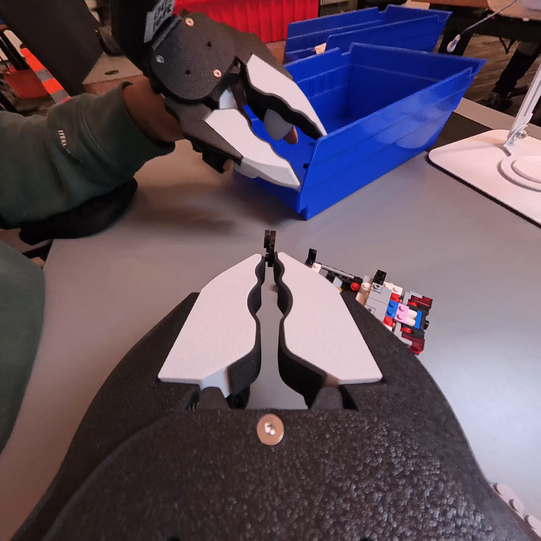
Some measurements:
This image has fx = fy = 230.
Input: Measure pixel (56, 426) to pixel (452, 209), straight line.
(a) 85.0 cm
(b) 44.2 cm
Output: b
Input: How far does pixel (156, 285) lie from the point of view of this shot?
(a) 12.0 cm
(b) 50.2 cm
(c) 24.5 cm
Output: c
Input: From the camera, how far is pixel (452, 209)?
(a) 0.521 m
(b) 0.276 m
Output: b
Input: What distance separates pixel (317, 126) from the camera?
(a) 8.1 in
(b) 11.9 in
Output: a
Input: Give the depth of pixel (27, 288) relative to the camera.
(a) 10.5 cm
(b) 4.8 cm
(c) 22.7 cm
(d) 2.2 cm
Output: c
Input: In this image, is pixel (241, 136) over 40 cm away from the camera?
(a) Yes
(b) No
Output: b
